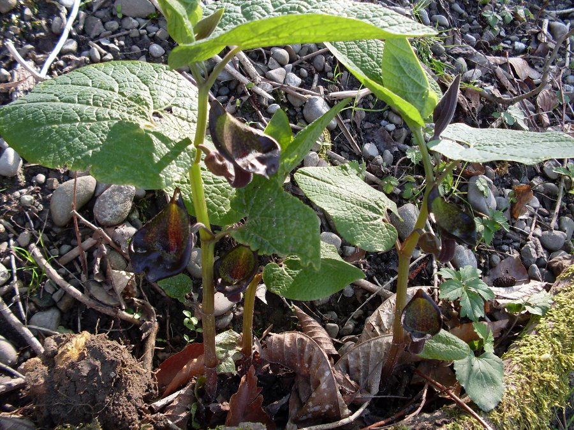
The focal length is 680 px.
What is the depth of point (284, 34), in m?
0.29
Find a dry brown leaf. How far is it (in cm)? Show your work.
Location: (308, 376)
Opposite edges: (281, 333), (335, 420)
Apparent size = sqrt((335 - 281)**2 + (420 - 333)**2) = 102 px
True size ~ 6.2 cm
Depth = focal length * true size / apparent size = 680 * 6.2 / 102 = 41.3 cm
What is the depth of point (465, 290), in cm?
45.8
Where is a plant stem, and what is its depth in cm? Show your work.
Location: (205, 221)
Opposite edges: (197, 65), (210, 397)
Apparent size = sqrt((210 - 197)**2 + (397 - 65)**2) = 332 px
True size ~ 16.9 cm
Depth = focal length * true size / apparent size = 680 * 16.9 / 332 = 34.6 cm
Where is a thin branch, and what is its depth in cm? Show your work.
Location: (77, 292)
Opposite edges: (30, 252), (138, 325)
Apparent size = sqrt((138 - 30)**2 + (325 - 252)**2) = 130 px
True size ~ 8.3 cm
Depth = focal length * true size / apparent size = 680 * 8.3 / 130 = 43.4 cm
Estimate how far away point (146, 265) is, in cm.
33.0
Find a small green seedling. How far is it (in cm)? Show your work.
Location: (491, 225)
Opposite edges: (479, 234), (504, 214)
Apparent size = sqrt((504 - 479)**2 + (234 - 214)**2) = 32 px
True size ~ 2.5 cm
Depth = focal length * true size / apparent size = 680 * 2.5 / 32 = 53.1 cm
